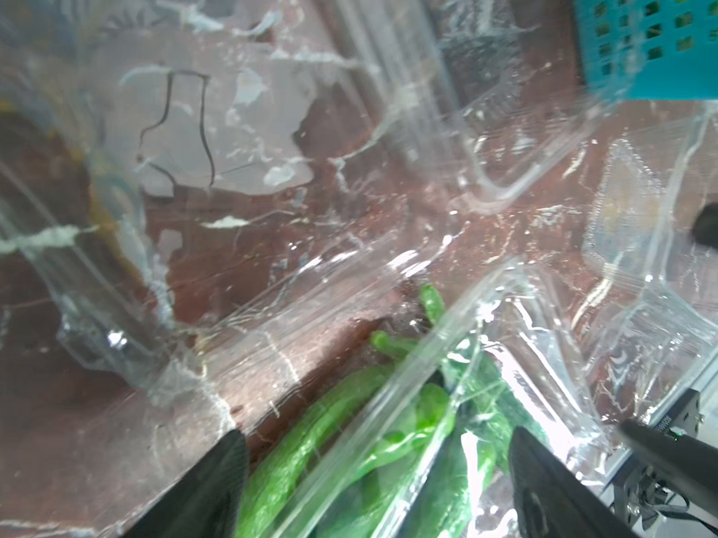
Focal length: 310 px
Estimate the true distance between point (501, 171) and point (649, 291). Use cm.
Close to 25.4 cm.
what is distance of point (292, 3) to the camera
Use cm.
The depth is 12.5 cm.
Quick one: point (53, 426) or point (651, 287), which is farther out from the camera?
The more distant is point (651, 287).
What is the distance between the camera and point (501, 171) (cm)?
Estimated at 18.9 cm.
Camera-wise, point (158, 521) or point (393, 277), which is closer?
The closer one is point (158, 521).
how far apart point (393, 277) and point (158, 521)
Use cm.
12.2 cm or so.
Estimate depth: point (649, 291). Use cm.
About 30.7 cm from the camera.
